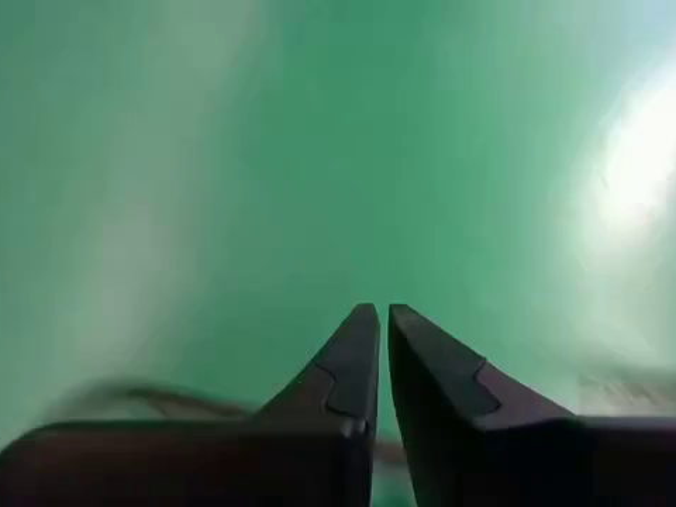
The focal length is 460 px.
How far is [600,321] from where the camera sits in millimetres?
344

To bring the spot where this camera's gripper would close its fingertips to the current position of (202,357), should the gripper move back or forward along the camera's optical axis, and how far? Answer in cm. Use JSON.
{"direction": "forward", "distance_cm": 13.7}

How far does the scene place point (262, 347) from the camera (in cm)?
25.7

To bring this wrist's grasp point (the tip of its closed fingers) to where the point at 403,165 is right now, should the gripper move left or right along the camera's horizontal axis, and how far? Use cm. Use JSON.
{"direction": "right", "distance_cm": 3.1}

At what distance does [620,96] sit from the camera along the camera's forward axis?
0.38m

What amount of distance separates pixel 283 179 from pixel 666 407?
13.72 inches

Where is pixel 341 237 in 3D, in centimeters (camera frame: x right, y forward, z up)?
(0.2, 28.1, 1.0)

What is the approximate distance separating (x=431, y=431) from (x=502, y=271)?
26.8cm

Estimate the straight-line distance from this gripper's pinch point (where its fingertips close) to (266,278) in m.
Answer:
0.16

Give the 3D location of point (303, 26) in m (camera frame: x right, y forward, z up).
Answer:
(-0.022, 0.292, 0.145)

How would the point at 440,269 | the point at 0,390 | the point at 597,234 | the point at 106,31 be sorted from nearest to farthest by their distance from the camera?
the point at 0,390, the point at 106,31, the point at 440,269, the point at 597,234

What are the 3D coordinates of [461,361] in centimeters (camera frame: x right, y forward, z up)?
(2.0, 7.4, -1.8)

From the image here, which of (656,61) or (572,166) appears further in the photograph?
(656,61)

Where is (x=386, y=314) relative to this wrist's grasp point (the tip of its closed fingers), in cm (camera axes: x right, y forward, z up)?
(1.7, 17.5, -1.9)

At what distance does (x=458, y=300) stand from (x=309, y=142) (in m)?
0.14

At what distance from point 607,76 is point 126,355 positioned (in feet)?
1.38

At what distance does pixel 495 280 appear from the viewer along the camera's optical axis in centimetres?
31.6

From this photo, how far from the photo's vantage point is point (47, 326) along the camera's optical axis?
223 mm

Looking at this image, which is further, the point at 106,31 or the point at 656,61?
the point at 656,61

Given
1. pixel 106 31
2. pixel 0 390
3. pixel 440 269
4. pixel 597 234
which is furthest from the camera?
pixel 597 234

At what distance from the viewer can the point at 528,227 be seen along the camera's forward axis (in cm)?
33.2

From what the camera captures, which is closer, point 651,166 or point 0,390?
point 0,390

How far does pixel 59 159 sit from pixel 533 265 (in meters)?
0.30

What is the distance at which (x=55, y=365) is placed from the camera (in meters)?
0.22

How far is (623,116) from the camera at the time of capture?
0.38 meters

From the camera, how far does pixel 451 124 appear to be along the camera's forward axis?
0.32 m

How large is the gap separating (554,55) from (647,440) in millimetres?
402
